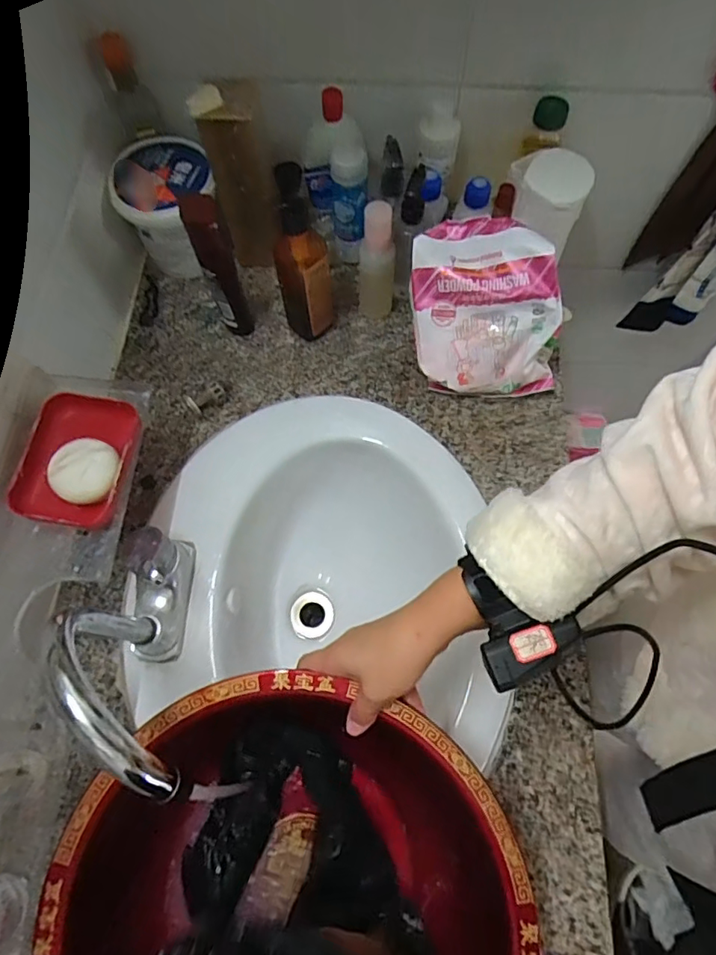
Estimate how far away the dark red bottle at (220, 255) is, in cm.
66.6
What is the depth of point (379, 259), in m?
0.68
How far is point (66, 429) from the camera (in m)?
0.53
